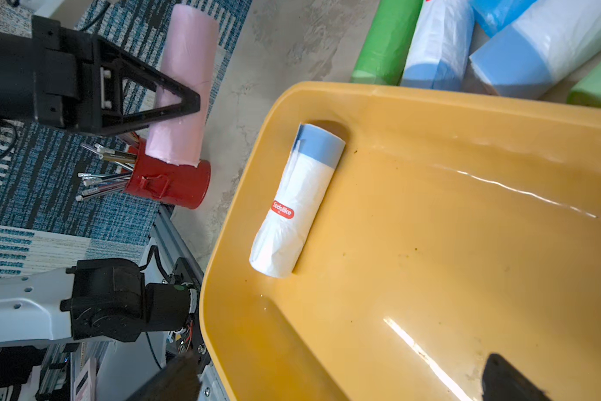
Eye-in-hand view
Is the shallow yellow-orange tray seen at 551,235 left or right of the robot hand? Right
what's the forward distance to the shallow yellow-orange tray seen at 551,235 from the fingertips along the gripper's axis 3.5 in
